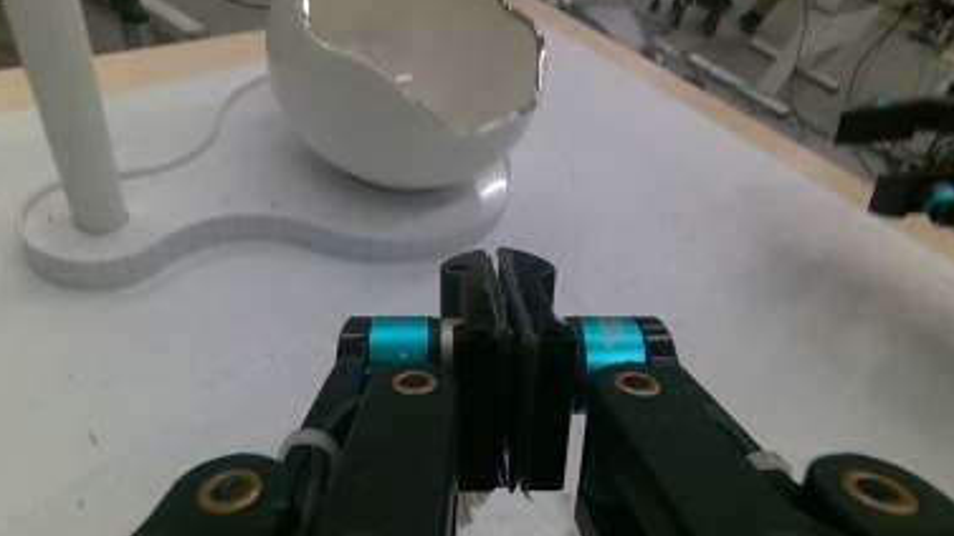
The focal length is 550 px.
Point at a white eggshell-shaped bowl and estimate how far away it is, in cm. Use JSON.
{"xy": [408, 67], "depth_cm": 32.1}
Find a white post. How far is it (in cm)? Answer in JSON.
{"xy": [89, 155], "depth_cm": 20.3}
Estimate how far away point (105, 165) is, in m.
0.21
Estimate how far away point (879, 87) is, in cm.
287.3
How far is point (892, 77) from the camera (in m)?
3.04
